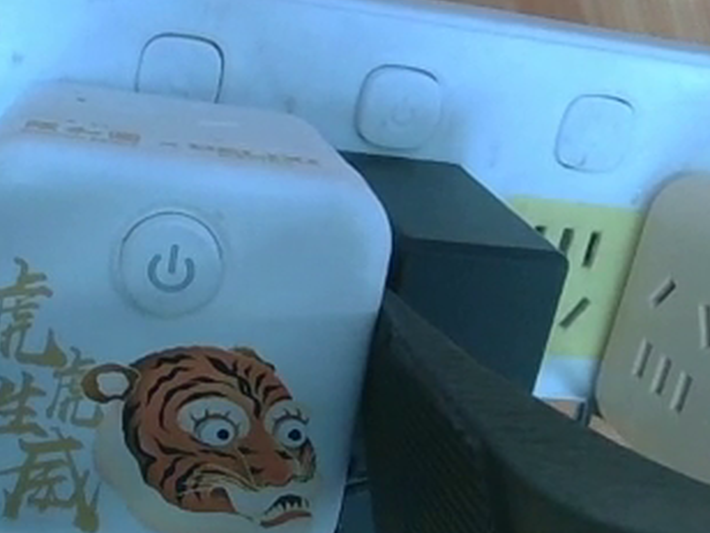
Q1. From the camera's point of view, which is nearer: pixel (600,423) or pixel (432,471)?
A1. pixel (432,471)

Q2. In terms of distance from the camera, does pixel (390,95) exceed pixel (77,446)? True or false?
A2. true

Q3. Give me the depth of pixel (178,391). In centimetres, please. No need to be exact.
A3. 12

Q4. Pixel (545,148) is less than 48 centimeters from camera, true? True or false?
A4. true

